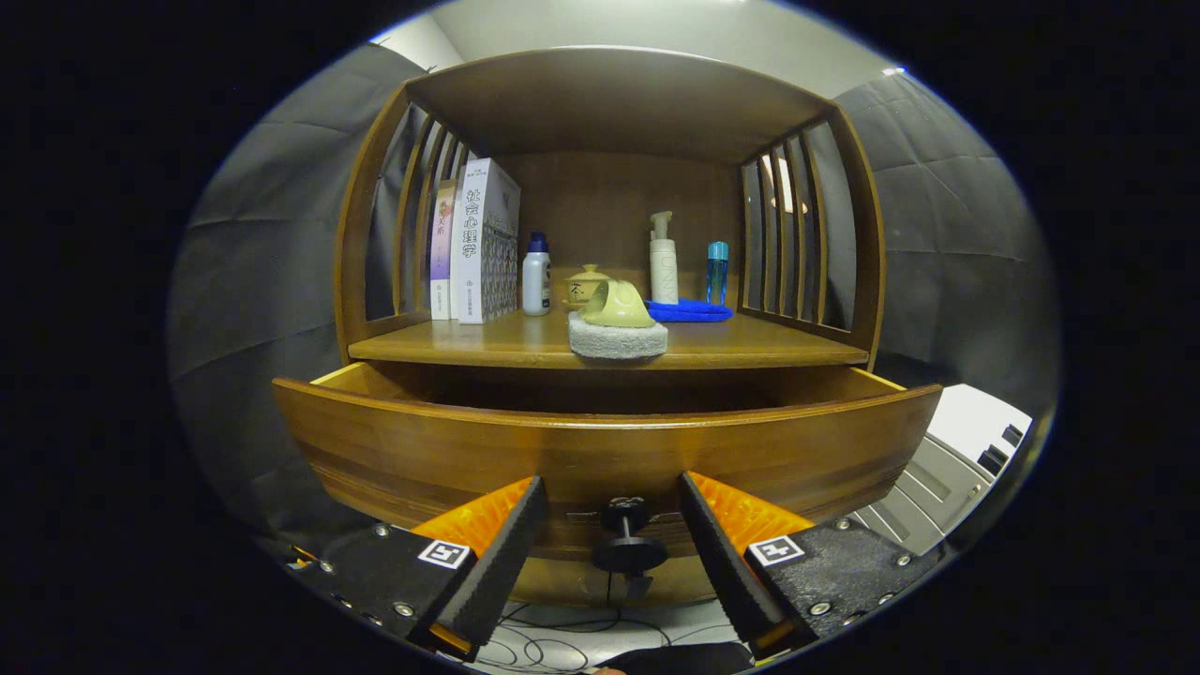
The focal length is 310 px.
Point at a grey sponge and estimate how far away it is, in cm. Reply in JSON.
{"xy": [597, 340], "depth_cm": 22.4}
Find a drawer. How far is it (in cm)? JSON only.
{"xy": [418, 434], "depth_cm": 14.0}
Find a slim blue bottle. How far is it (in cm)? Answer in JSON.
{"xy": [718, 249], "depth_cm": 45.0}
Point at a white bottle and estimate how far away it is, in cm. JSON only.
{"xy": [664, 275], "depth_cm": 47.2}
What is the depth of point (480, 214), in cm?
31.9
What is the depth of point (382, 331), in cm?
28.4
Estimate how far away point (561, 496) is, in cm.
14.7
